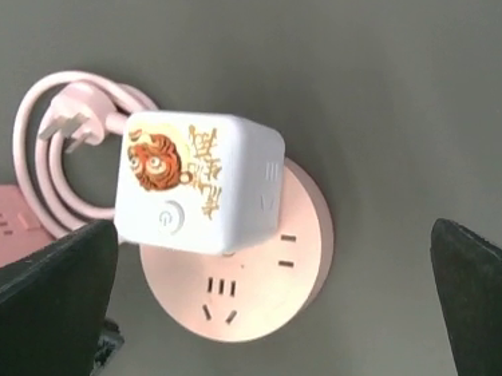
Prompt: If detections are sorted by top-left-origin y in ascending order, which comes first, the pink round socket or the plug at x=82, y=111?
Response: The plug.

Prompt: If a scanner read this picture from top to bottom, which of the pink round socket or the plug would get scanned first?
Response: The plug.

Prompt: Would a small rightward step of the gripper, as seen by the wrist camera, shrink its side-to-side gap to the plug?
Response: No.

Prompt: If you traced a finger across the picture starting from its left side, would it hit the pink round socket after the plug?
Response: Yes.

